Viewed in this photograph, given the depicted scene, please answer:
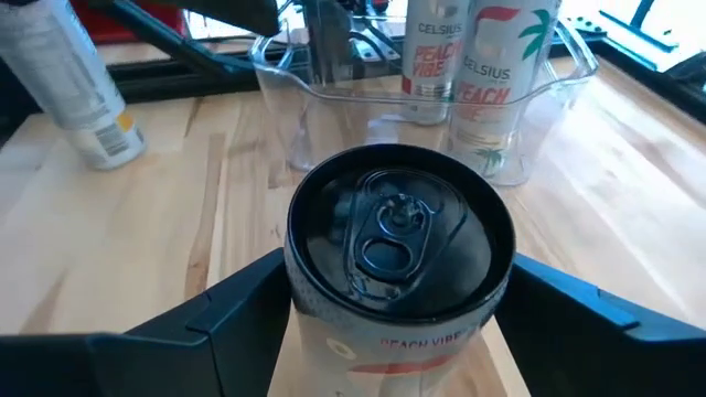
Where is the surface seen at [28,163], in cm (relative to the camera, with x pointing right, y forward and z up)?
(-32.7, 34.9, 3.4)

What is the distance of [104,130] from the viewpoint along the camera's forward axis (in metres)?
0.312

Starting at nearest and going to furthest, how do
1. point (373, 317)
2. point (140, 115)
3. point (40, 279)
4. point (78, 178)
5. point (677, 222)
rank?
point (373, 317) → point (40, 279) → point (677, 222) → point (78, 178) → point (140, 115)

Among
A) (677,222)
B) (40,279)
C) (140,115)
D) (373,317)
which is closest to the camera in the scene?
(373,317)

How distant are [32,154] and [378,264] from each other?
1.450 ft

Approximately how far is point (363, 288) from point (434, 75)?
0.278 meters

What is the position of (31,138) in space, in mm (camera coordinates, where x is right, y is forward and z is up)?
(-351, 379, 64)

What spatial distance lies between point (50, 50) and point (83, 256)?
0.154 metres

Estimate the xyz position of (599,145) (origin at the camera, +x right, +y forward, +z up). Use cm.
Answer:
(23.8, 35.4, 5.3)

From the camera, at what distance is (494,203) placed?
3.52 inches

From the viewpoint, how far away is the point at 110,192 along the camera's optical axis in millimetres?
319

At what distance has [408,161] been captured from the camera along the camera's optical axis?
101 mm

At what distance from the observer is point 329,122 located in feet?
0.964

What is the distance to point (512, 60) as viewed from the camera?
0.243 m

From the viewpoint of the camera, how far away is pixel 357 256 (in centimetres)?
7.9

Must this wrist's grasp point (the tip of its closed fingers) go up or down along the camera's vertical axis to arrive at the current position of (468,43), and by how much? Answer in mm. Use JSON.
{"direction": "up", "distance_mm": 131}

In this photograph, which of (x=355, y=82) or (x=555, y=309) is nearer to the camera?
(x=555, y=309)

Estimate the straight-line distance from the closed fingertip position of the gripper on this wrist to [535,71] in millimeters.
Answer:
205

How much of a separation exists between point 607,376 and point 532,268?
0.029m

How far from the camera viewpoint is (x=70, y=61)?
0.270 meters

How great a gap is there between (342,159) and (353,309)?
43 mm

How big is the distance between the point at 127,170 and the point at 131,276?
130 millimetres

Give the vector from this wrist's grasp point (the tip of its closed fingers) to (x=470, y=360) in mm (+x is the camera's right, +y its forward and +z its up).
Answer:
(55, 104, -78)

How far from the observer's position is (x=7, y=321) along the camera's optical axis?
23.5cm

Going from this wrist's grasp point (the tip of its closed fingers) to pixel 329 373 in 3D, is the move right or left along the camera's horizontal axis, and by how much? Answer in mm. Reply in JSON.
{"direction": "left", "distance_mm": 19}

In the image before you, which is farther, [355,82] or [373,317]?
[355,82]

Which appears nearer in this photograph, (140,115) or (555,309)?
(555,309)
